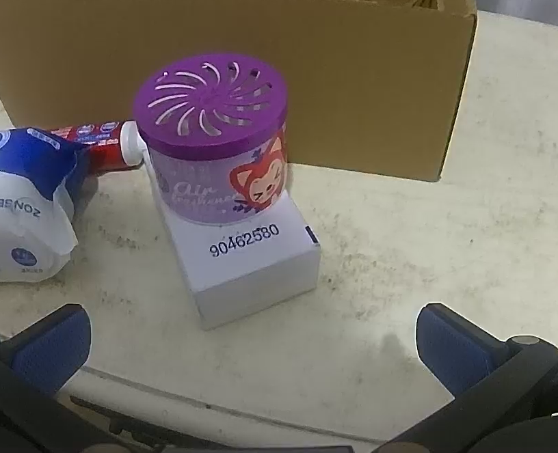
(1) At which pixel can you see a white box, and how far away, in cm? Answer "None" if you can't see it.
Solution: [251, 259], 23.0 cm
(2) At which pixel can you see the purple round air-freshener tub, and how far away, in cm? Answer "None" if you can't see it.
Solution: [216, 145], 20.3 cm
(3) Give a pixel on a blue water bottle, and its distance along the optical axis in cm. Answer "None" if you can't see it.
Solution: None
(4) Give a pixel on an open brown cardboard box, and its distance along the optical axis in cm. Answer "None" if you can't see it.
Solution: [351, 74], 25.8 cm
